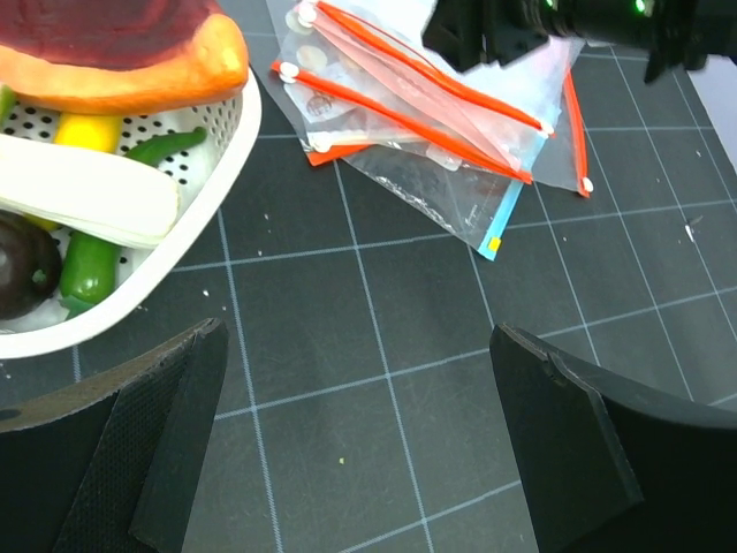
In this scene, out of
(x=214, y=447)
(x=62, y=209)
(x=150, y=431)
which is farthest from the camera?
(x=214, y=447)

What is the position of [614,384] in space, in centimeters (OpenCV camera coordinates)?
(5.0, 2.1, 9.1)

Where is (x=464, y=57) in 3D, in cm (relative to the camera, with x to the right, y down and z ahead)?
(6.9, -16.2, 32.8)

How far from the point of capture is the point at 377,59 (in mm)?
433

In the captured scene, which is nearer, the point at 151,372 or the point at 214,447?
the point at 151,372

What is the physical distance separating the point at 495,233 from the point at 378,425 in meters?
0.208

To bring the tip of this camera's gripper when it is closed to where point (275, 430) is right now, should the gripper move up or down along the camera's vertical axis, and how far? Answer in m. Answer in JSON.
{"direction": "down", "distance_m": 0.087}

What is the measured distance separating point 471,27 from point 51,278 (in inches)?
12.44

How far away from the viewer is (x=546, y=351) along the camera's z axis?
112mm

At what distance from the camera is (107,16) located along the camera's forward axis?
0.269 meters

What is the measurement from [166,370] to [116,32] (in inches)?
10.09

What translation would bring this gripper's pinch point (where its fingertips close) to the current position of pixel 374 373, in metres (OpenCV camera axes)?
(0.007, 0.055, 0.201)

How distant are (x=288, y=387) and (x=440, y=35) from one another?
0.967 feet

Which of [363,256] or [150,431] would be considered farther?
[363,256]

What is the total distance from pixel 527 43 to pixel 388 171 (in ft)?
0.487

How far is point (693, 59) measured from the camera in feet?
0.721

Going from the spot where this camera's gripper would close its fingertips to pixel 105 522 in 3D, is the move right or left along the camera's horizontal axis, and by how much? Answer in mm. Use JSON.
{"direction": "left", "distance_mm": 44}

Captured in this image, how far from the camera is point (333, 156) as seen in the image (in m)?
0.389

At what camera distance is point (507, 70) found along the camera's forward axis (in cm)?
49.4

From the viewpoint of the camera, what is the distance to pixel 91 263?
272 mm

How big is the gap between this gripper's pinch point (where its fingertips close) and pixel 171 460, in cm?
6.6

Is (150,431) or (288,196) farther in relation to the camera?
(288,196)

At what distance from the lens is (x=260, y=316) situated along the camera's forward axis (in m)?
0.335

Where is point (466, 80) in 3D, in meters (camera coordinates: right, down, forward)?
(0.102, -0.207, 0.469)

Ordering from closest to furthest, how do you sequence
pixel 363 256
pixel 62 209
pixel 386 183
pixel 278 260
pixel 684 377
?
1. pixel 62 209
2. pixel 278 260
3. pixel 363 256
4. pixel 386 183
5. pixel 684 377

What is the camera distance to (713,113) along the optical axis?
0.624m

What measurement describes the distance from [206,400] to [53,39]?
0.910 ft
